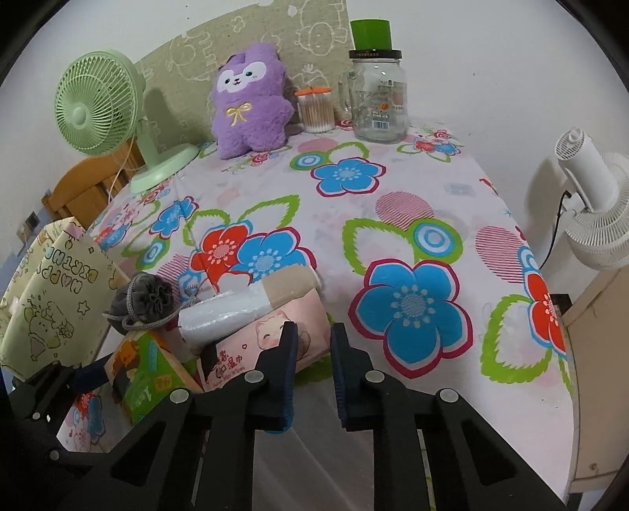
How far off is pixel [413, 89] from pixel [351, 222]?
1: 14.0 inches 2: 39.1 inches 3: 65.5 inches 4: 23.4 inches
1
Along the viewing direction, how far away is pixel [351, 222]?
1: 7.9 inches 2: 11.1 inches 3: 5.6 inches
1
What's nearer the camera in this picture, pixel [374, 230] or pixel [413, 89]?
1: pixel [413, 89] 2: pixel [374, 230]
2
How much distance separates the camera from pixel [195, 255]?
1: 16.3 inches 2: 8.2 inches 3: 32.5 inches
2
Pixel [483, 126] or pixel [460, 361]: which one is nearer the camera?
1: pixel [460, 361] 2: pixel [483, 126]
1
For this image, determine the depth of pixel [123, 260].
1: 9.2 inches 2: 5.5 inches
1
